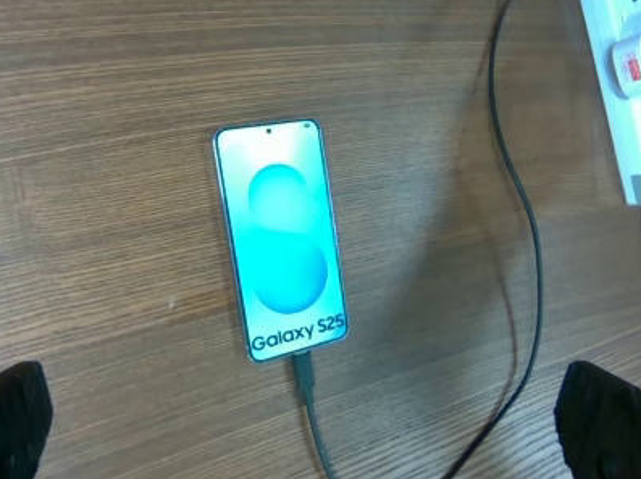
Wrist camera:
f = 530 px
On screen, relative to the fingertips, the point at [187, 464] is lower.
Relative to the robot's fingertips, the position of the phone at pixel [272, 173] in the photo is higher.
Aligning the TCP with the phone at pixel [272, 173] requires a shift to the left.
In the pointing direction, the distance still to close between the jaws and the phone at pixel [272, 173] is 23.0 cm.
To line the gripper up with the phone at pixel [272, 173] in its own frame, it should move 2.2 cm to the left and 5.4 cm down.
